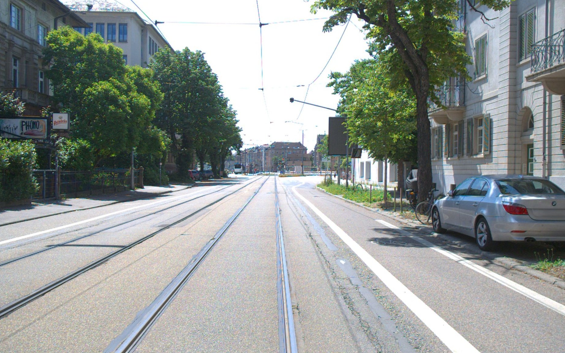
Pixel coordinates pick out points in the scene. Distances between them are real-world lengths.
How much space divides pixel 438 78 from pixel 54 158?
19.0 metres

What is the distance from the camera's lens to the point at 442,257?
30.4 feet

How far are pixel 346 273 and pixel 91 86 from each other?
26.8m

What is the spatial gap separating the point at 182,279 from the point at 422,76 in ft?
35.5

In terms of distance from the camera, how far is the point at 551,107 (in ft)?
54.6

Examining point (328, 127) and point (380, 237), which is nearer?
point (380, 237)

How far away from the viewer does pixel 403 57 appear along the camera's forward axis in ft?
52.8

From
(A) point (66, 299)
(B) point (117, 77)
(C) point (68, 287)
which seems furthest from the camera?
(B) point (117, 77)

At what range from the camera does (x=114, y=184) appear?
33566mm

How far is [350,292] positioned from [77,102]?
94.9 ft

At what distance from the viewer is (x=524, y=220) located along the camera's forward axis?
29.4 ft

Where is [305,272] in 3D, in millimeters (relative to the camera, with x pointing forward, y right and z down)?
(7596, 349, 1408)

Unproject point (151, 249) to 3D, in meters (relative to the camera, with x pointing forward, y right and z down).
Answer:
(9.56, -2.55, 1.35)

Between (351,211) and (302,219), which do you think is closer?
(302,219)

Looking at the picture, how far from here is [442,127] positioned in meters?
26.8

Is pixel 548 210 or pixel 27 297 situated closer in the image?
pixel 27 297

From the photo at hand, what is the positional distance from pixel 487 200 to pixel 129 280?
7.05 metres

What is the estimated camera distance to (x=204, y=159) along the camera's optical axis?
76.4 metres

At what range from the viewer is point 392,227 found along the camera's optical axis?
1424 cm

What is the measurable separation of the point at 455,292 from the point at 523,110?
14.5 m

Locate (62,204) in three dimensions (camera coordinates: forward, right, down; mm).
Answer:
(23142, -10347, 1262)

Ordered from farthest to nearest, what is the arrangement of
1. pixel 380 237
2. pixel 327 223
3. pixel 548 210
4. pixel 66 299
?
pixel 327 223 > pixel 380 237 > pixel 548 210 > pixel 66 299

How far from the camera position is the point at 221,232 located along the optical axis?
41.4 feet
